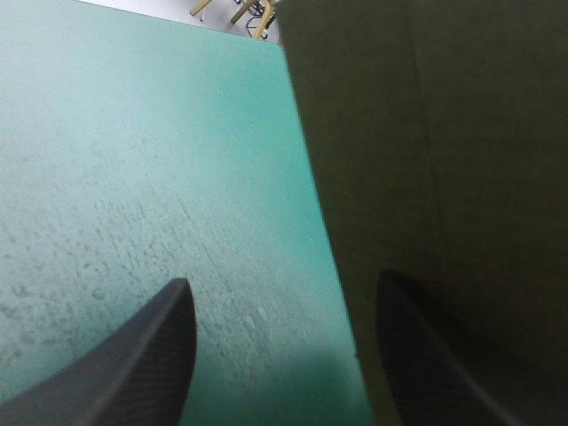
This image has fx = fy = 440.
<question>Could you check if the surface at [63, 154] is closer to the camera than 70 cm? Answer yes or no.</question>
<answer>yes</answer>
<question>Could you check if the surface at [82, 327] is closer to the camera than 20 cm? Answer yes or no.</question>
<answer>no</answer>
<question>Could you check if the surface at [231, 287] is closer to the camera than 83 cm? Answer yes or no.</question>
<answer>yes</answer>
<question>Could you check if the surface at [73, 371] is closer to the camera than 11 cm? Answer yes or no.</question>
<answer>yes</answer>
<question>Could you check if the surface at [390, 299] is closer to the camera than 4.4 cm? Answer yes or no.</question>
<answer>no</answer>
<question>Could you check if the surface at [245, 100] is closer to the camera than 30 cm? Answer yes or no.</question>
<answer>no</answer>
